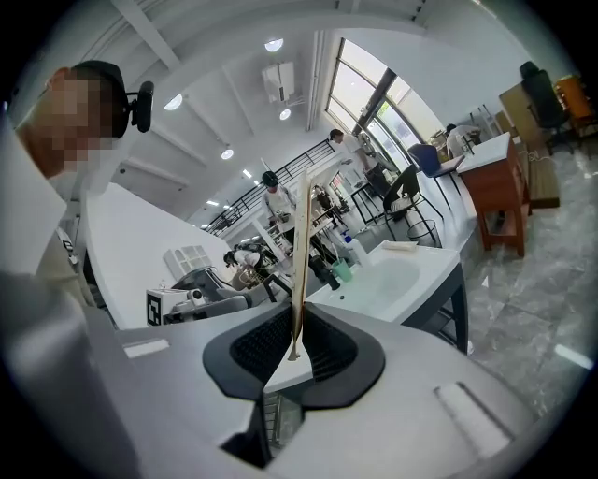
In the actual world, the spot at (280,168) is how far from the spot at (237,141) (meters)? roughly 2.07 m
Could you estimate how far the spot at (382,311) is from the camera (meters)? roughly 0.34 m
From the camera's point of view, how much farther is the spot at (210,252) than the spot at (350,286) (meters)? roughly 2.78 m
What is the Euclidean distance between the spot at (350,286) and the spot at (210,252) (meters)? roughly 3.77 m
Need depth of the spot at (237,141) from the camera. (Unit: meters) roughly 4.71 m
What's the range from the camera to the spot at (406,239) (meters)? roughly 1.32 m
